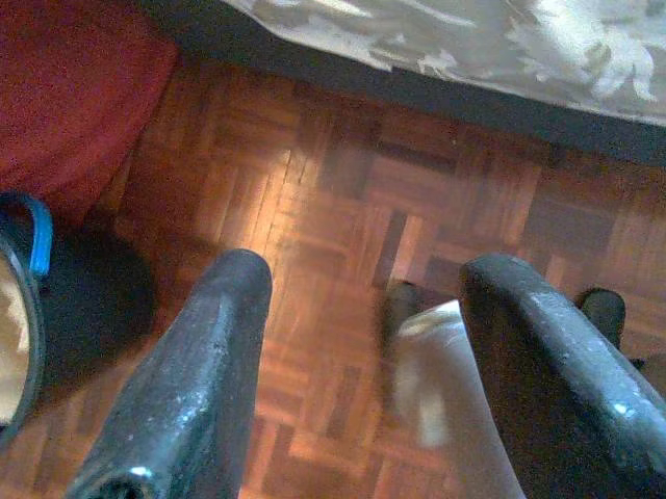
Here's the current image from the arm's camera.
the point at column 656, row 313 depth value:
25 inches
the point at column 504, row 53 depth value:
14 inches
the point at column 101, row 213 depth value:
28 inches
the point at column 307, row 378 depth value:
27 inches
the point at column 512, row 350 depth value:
3 inches
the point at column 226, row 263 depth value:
3 inches
